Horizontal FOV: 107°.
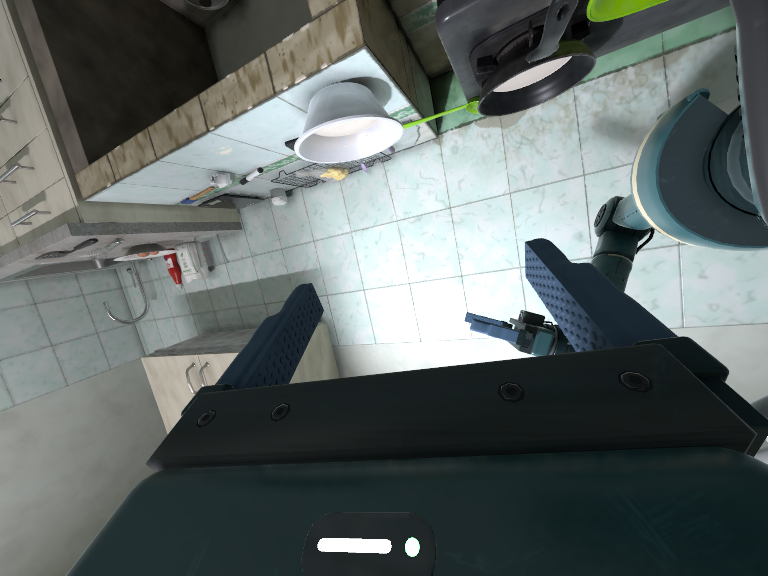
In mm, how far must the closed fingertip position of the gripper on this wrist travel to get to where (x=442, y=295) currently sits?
969

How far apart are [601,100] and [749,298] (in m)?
0.676

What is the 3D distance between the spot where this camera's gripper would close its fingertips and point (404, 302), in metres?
1.017

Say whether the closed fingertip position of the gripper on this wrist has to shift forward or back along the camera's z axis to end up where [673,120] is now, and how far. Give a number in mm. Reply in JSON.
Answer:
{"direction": "forward", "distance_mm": 128}

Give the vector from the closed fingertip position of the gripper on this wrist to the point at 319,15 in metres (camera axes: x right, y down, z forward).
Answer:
(-0.126, -0.462, 0.334)

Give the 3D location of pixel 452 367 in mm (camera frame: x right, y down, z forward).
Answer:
(15, 18, 64)

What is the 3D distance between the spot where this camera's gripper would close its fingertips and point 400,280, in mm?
1000

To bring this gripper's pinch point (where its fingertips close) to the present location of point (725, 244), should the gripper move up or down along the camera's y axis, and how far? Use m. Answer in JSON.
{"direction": "up", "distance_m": 0.039}

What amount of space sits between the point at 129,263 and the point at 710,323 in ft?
8.562

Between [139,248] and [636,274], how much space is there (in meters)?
1.846

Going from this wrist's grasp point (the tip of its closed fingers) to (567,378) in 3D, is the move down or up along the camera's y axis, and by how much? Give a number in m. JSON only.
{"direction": "down", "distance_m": 0.022}

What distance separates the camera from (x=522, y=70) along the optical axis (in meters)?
0.545

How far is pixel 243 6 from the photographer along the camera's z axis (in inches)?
45.44

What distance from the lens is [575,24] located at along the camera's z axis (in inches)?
22.43

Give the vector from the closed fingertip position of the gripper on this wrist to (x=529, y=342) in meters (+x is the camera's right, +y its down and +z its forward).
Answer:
(0.221, 0.093, 0.310)

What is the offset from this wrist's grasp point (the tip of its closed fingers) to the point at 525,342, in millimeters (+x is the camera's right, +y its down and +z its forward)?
(215, 93, 311)

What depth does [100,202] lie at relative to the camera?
3.032ft

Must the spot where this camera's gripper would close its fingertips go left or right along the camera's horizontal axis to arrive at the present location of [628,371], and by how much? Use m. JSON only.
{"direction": "right", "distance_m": 0.029}

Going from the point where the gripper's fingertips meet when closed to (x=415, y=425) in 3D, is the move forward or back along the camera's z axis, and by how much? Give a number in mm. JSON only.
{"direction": "back", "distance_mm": 98}

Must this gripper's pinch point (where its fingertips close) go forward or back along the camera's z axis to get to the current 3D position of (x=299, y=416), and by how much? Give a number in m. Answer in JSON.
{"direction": "back", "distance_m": 0.089}
